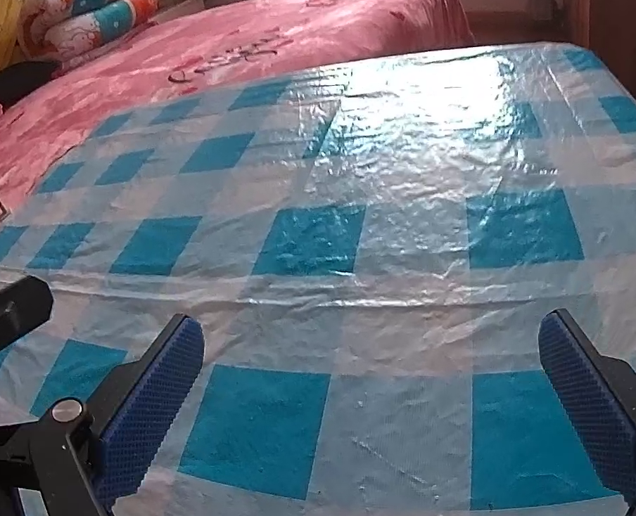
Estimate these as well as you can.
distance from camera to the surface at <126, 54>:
146.9 cm.
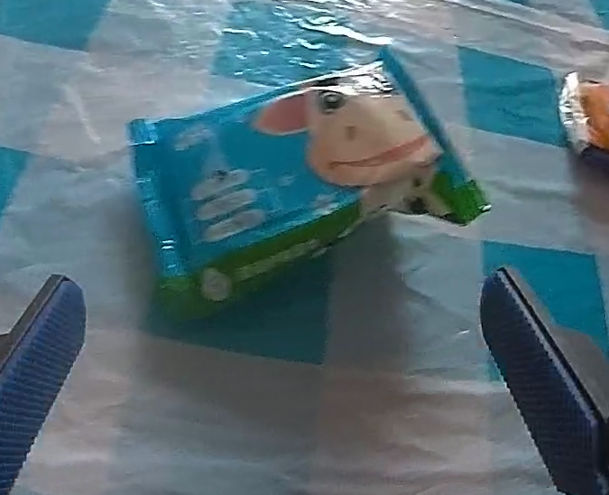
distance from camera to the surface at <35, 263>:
16.7 cm.
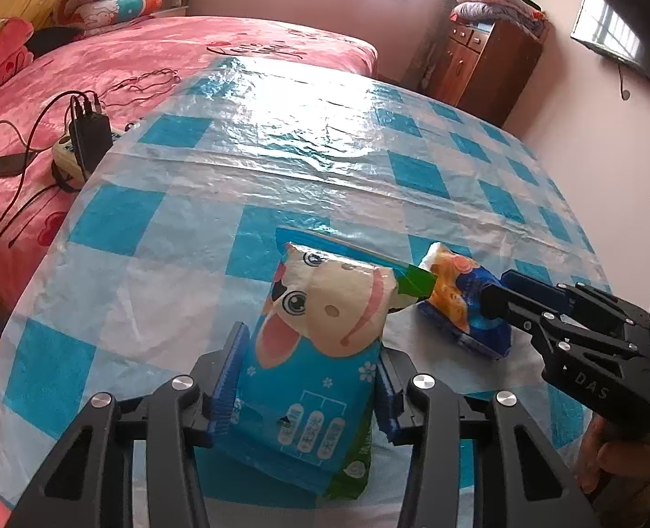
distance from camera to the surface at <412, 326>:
15.7 cm.
